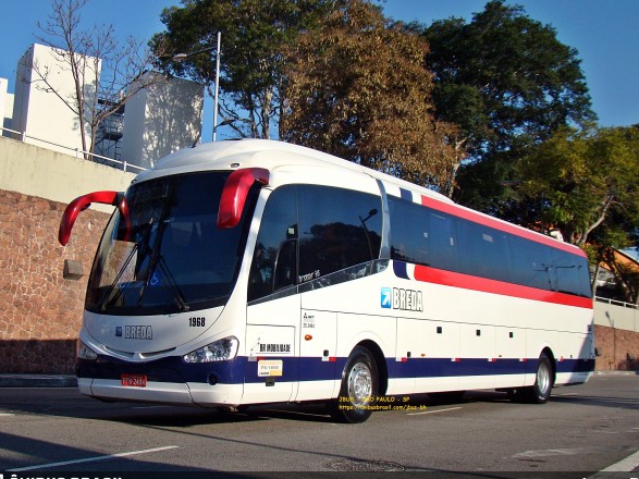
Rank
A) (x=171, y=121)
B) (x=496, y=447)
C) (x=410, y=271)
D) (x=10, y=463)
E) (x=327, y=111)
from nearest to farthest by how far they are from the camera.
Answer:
(x=10, y=463), (x=496, y=447), (x=410, y=271), (x=327, y=111), (x=171, y=121)

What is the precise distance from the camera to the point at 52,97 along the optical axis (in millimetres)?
33222

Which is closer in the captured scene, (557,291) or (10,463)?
(10,463)

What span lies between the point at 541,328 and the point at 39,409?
1099 centimetres

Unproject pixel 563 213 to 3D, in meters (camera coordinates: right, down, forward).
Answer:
(11.35, -1.19, 33.93)

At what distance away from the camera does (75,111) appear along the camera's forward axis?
105 feet

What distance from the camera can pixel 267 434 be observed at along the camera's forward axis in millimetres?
8771

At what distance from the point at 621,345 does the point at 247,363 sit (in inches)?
1898

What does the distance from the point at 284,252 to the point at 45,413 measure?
4.09 m

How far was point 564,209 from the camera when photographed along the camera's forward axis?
3409cm

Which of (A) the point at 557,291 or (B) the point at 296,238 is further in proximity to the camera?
(A) the point at 557,291

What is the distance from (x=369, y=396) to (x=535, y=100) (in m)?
34.3

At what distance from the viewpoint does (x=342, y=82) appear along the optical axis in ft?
90.5

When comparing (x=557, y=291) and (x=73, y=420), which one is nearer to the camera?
(x=73, y=420)

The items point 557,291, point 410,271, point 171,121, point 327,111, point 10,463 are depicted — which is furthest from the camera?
point 171,121

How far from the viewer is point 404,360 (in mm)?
11459

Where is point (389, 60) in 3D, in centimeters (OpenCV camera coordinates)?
(265, -681, 2769)

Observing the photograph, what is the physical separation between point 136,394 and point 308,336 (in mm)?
2278

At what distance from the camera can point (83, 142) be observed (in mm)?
29381

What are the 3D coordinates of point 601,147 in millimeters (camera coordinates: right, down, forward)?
(13292, -4336, 34415)

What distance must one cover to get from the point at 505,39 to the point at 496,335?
2974 centimetres

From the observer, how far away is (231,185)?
7.67 m

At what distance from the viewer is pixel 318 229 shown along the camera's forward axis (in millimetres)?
9807
